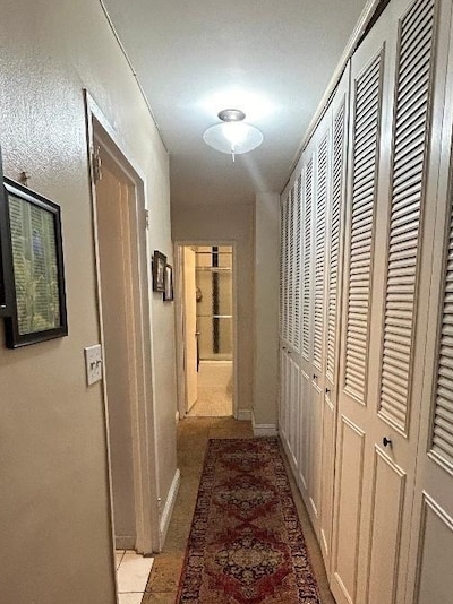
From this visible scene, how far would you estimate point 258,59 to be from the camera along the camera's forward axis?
69.7 inches

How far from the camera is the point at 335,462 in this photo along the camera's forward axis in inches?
66.7

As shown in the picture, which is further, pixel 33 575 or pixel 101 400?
pixel 101 400

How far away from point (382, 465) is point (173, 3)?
1.71 meters

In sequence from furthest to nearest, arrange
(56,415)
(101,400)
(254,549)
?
(254,549)
(101,400)
(56,415)

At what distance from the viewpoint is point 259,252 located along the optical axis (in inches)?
152

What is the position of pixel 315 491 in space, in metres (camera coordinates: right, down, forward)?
(0.53, 1.15, 2.15)

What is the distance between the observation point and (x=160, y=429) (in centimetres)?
226

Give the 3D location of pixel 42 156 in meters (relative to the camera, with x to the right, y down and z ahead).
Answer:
(-0.43, -0.33, 0.96)

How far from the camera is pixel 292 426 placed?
3005 millimetres

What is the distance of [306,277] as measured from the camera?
99.5 inches

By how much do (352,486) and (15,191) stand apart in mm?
1501

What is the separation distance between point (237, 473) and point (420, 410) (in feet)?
7.54

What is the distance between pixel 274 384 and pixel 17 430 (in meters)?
3.35

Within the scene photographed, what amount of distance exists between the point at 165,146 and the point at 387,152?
1777mm

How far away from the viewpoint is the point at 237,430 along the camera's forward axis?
156 inches

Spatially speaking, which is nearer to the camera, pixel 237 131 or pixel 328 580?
pixel 328 580

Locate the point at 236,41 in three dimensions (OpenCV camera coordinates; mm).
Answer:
(41, -989, 1641)

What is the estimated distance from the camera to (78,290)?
3.70 ft

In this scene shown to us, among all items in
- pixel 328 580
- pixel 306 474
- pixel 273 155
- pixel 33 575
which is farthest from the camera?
pixel 273 155

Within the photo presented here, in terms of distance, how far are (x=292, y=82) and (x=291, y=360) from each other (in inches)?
76.2

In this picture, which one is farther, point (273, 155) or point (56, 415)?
point (273, 155)

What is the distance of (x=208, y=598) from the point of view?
1647mm
